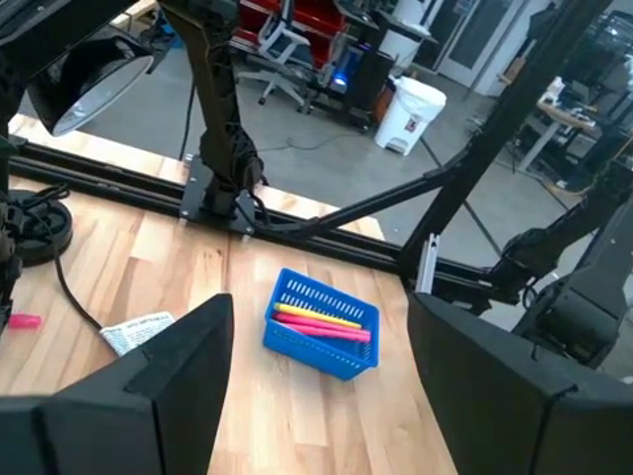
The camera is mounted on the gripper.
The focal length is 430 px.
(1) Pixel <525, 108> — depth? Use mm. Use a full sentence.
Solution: The z-distance from the camera to pixel <525, 108> is 644 mm.
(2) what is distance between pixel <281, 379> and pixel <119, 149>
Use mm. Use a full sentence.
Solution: Pixel <281, 379> and pixel <119, 149> sit about 519 mm from each other.
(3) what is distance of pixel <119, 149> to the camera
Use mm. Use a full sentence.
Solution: The camera depth at pixel <119, 149> is 759 mm.
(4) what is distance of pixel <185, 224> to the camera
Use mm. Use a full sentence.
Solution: Pixel <185, 224> sits 681 mm from the camera.
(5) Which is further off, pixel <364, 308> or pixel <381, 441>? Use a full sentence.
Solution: Looking at pixel <364, 308> and pixel <381, 441>, the one further back is pixel <364, 308>.
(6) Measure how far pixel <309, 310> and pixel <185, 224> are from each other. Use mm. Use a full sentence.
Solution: Pixel <185, 224> lies at a distance from pixel <309, 310> of about 251 mm.
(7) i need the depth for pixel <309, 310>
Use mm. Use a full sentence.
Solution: Looking through the camera, pixel <309, 310> is about 600 mm away.
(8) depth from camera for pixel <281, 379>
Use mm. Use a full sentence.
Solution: Looking through the camera, pixel <281, 379> is about 528 mm away.
